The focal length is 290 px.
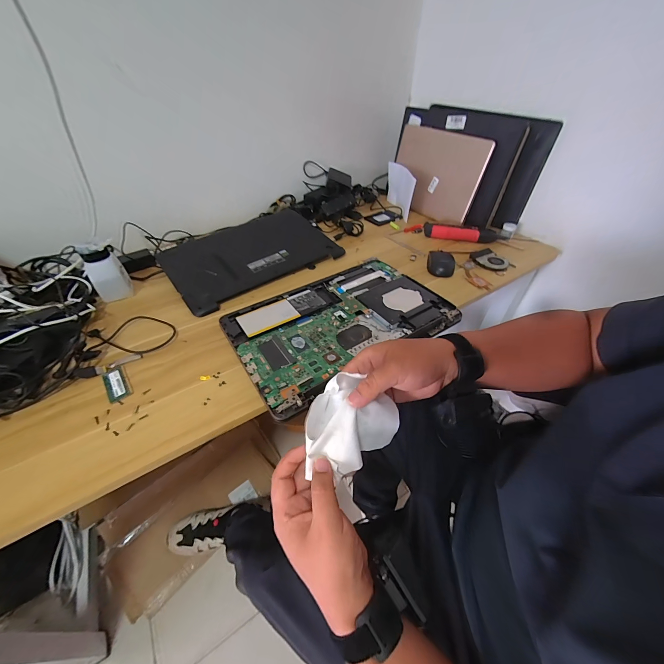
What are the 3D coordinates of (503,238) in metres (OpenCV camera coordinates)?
(0.430, -0.235, 0.722)

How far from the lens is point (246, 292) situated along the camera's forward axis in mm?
590

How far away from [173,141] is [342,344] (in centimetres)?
59.9

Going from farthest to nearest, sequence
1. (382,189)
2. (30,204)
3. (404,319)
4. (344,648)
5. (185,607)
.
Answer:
(382,189) > (185,607) > (30,204) > (404,319) > (344,648)

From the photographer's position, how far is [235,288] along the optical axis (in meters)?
0.58

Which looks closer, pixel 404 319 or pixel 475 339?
pixel 475 339

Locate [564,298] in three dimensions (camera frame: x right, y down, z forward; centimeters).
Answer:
(73.3, -10.6, 90.3)

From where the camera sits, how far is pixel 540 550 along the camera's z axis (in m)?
0.27

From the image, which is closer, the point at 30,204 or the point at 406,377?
the point at 406,377

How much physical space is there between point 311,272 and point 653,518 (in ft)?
1.96

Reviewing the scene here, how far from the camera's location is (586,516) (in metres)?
0.25

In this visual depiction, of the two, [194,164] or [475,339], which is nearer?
[475,339]

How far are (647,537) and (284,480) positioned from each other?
28.6 centimetres

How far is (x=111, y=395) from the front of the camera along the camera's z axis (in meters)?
0.42

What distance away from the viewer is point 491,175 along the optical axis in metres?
0.69

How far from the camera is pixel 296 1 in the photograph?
1.122 feet

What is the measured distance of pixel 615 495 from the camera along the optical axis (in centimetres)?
23.8

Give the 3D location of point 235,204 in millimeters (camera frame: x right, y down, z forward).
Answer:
(-273, -360, 809)

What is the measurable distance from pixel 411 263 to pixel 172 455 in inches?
23.00

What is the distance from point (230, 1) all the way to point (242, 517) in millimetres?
973

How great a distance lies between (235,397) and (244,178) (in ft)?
1.99

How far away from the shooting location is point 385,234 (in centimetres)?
77.5

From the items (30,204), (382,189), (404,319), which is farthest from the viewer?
(382,189)
